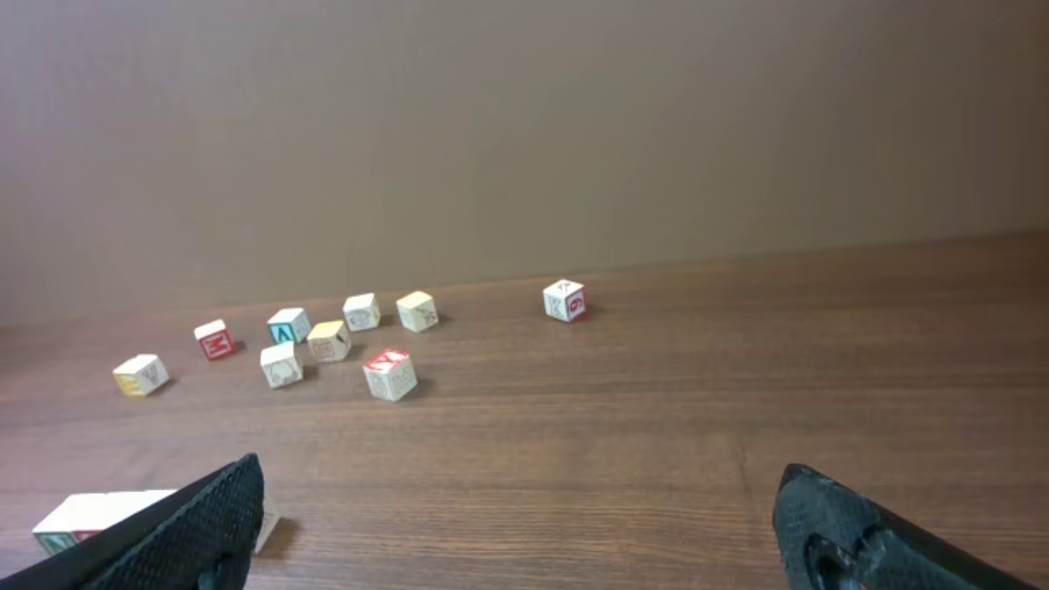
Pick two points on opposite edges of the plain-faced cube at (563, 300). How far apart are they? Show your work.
True size ≈ 4.1 cm
Endpoints: (544, 303), (585, 297)
Size in the image = sqrt((585 - 544)^2 + (303 - 297)^2) = 41 px
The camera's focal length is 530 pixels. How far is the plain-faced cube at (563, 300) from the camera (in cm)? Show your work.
Distance from the camera = focal length * true size / size in the image = 530 * 4.1 / 41 = 53.0 cm
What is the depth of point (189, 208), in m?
0.668
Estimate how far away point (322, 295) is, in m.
0.699
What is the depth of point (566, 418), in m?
0.398
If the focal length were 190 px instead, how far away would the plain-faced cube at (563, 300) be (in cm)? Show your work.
Distance from the camera = focal length * true size / size in the image = 190 * 4.1 / 41 = 19.0 cm
